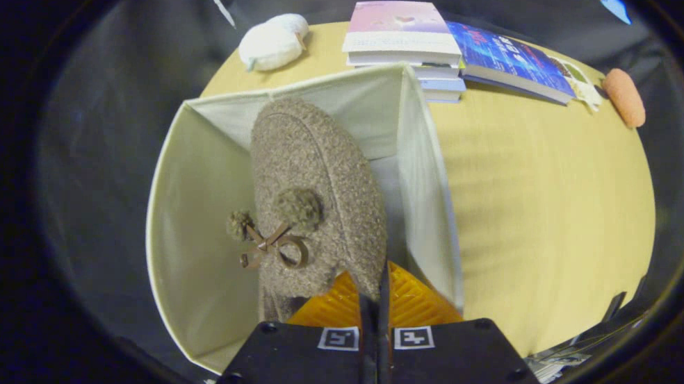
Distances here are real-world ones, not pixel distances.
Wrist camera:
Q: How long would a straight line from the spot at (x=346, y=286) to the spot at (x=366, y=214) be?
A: 4.5 cm
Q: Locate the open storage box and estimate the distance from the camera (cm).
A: (x=193, y=215), 17.1 cm
